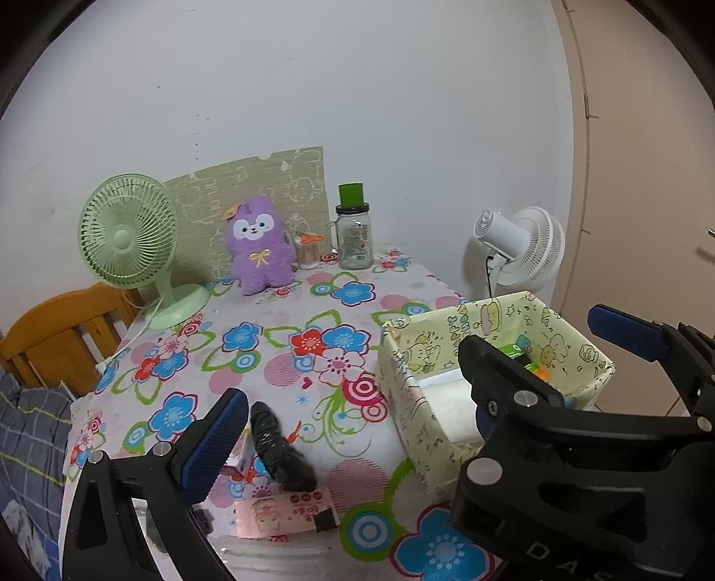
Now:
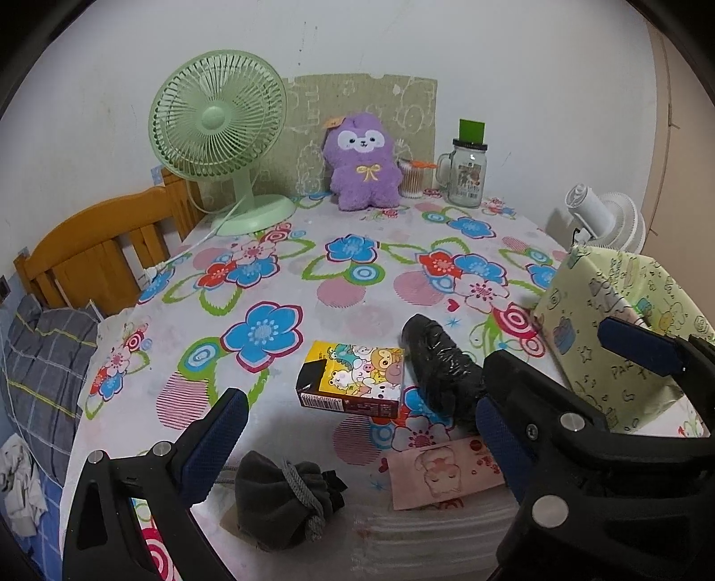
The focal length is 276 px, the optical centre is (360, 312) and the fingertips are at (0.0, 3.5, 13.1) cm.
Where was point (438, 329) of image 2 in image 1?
[263, 414]
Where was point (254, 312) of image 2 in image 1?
[168, 401]
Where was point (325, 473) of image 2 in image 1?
[203, 510]
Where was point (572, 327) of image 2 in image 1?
[393, 398]
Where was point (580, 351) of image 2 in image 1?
[401, 419]
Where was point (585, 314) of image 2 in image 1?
[396, 388]
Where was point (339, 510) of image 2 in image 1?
[210, 534]
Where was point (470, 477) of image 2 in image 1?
[287, 521]
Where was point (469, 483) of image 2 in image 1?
[286, 525]
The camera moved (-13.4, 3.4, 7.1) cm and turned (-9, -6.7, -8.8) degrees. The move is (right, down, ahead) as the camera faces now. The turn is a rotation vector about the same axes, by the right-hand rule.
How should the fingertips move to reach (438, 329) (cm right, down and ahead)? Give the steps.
In image 1: (263, 414)
Lens distortion: too large to triangulate
Depth by eye ~ 19.7 cm
Right of the camera = (x - centre x) * depth / focal length = (438 - 360) * 19.7 / 276 = 5.6 cm
Down from the camera = (y - centre y) * depth / focal length = (329 - 312) * 19.7 / 276 = 1.2 cm
From the fingertips = (right, down, depth) - fingertips = (5.6, 1.2, 19.7) - (0.0, 3.5, 13.1) = (5.6, -2.3, 6.6) cm
Is that point where the fingertips would close? no
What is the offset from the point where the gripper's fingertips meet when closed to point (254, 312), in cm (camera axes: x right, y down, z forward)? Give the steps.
In image 1: (168, 401)
Lens distortion: too large to triangulate
Depth by eye ~ 28.0 cm
Right of the camera ~ -11.4 cm
Down from the camera ~ 0.0 cm
From the fingertips = (right, down, depth) - fingertips = (-11.4, 0.0, 28.0) - (0.0, 3.5, 13.1) = (-11.4, -3.5, 14.9) cm
Is that point where the fingertips would close? no
